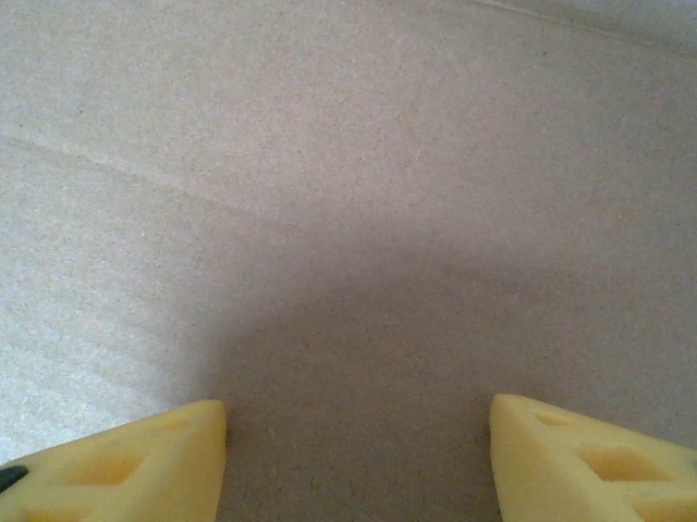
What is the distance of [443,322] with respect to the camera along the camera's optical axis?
98 mm

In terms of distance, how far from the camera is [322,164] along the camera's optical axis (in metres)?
0.10

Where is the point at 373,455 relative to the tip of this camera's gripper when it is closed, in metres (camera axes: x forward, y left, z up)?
(0.001, -0.003, -0.007)

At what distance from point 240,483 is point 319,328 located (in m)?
0.04

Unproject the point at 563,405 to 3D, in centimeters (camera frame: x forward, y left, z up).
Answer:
(9.4, -4.7, -3.1)

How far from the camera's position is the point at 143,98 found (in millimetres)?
110

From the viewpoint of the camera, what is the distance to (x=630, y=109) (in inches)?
4.03

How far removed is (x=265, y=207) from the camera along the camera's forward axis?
0.10 metres

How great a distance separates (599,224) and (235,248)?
8.5cm

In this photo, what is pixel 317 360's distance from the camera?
0.322 feet

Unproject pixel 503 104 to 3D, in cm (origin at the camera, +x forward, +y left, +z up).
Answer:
(10.4, -3.8, 3.9)

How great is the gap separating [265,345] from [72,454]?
42 mm

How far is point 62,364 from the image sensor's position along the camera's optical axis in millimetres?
101

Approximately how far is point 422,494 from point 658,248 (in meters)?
0.08

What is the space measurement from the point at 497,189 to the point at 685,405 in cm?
6.2

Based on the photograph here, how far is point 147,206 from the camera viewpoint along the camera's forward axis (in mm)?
106

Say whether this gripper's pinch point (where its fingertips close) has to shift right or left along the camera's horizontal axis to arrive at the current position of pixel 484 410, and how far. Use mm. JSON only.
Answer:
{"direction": "right", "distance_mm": 28}

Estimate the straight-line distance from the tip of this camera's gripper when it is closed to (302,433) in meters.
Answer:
0.01

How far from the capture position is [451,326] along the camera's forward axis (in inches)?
3.84

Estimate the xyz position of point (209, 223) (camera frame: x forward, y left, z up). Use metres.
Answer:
(0.104, 0.034, 0.010)

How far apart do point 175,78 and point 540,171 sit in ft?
0.31

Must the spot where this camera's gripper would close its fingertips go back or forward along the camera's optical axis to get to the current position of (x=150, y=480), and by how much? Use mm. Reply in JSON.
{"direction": "back", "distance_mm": 31}
